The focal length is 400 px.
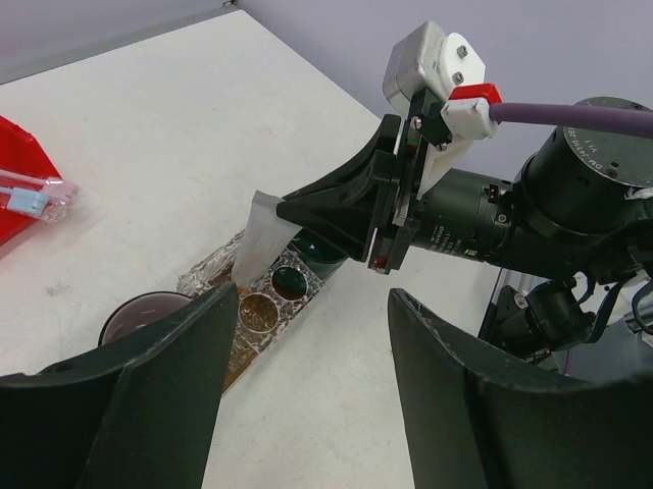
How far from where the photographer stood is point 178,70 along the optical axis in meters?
0.63

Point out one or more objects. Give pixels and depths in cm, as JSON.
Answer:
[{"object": "white toothpaste tube", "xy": [259, 236], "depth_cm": 35.0}]

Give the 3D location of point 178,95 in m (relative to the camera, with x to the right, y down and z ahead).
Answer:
(-0.222, -0.234, 0.605)

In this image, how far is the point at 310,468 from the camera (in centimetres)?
40.9

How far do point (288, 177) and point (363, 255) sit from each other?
0.34 meters

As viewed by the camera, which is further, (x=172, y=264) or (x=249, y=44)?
(x=249, y=44)

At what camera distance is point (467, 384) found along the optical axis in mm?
65

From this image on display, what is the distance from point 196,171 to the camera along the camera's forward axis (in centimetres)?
54.5

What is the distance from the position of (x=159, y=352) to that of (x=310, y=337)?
0.41 m

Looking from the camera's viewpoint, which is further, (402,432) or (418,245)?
(402,432)

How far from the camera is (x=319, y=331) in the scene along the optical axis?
1.624ft

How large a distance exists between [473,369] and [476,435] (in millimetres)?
15

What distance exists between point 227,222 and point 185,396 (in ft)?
1.45

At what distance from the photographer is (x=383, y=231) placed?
0.859ft

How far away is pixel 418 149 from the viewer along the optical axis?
23.1cm

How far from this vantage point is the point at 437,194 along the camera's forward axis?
0.797 feet

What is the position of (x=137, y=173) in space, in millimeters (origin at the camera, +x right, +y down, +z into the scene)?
(-237, -96, 505)

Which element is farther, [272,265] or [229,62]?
[229,62]
